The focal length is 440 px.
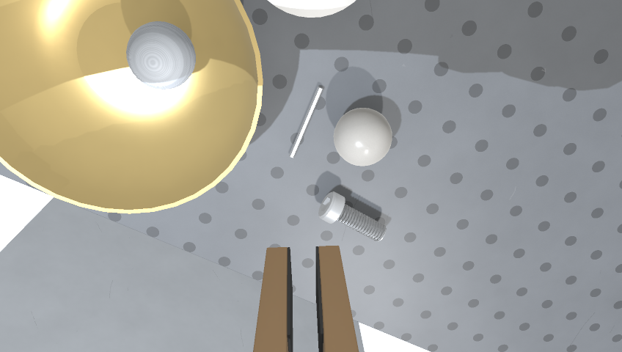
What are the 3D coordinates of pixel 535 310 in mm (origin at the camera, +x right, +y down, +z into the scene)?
(222, 133, 440)

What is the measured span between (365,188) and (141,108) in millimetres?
186

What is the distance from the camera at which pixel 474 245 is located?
1.319ft

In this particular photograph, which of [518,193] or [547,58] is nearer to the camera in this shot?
[547,58]

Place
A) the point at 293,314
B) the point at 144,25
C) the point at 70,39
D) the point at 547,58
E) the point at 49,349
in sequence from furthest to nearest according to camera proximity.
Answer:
the point at 293,314 > the point at 49,349 > the point at 547,58 > the point at 70,39 > the point at 144,25

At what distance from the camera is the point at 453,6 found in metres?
0.311

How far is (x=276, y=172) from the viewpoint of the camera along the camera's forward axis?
361 mm

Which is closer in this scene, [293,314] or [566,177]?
[566,177]

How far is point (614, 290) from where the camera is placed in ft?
1.424

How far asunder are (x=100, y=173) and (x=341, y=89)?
0.609 ft

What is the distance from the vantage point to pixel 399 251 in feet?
1.315

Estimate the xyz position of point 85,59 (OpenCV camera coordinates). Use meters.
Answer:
(-0.158, -0.081, 0.311)

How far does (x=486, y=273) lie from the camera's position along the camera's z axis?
0.417 meters

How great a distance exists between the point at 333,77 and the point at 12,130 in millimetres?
221

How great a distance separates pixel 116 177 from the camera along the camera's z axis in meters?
0.320

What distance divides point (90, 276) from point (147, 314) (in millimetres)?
115

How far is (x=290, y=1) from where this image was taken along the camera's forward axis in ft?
0.629
